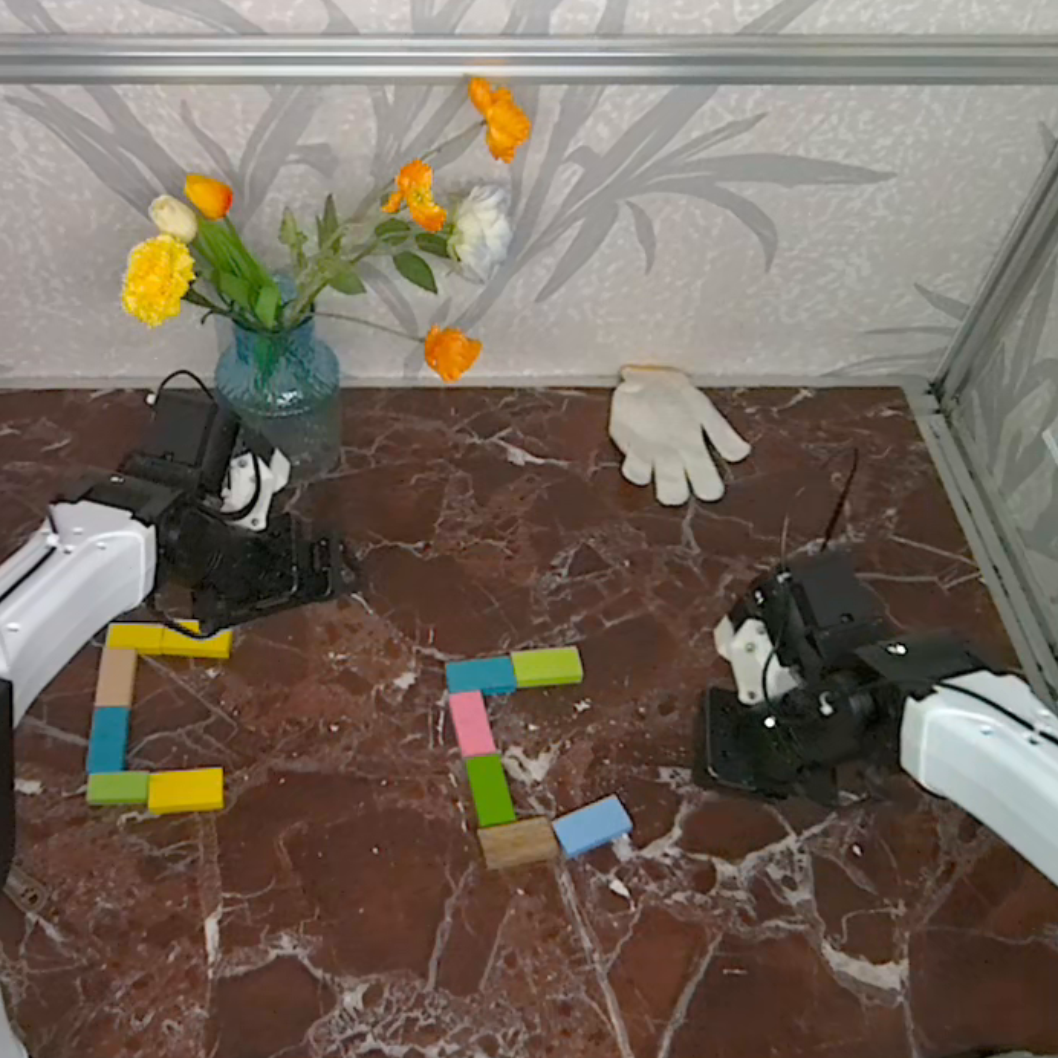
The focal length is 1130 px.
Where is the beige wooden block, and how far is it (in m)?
(113, 690), 0.992 m
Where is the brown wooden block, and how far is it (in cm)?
(522, 843), 89.5 cm
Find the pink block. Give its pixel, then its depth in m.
(474, 730), 0.963 m
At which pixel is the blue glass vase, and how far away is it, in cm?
(275, 390), 106.7 cm
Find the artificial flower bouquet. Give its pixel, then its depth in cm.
(201, 260), 102.1 cm
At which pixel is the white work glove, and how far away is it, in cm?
(659, 424), 119.6 cm
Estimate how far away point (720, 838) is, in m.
0.92
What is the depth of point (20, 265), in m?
1.15
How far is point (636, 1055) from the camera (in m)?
0.81
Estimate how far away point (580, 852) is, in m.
0.90
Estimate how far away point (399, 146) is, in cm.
105.7
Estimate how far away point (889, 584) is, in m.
1.08
